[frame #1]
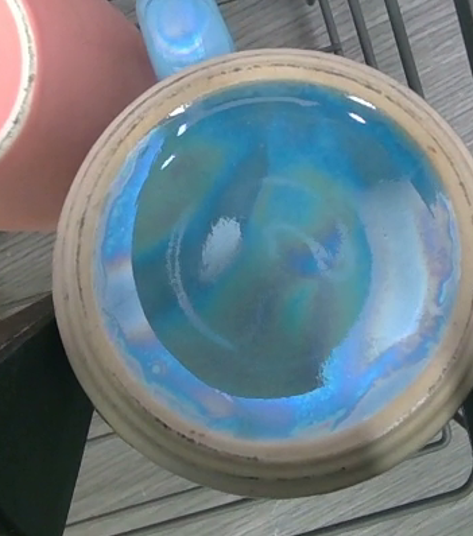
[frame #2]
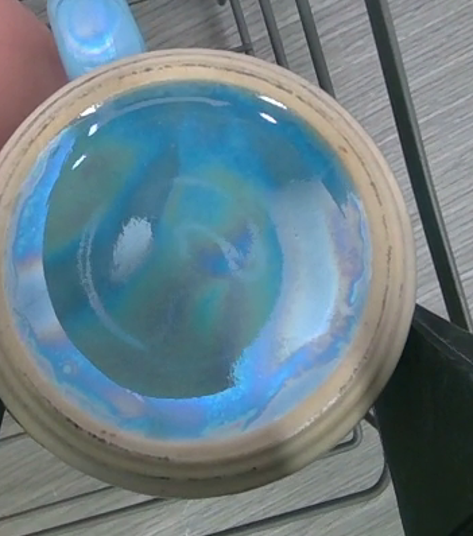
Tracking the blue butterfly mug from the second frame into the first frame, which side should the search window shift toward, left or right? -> right
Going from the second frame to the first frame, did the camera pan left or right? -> left
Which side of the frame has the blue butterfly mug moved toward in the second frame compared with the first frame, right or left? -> left
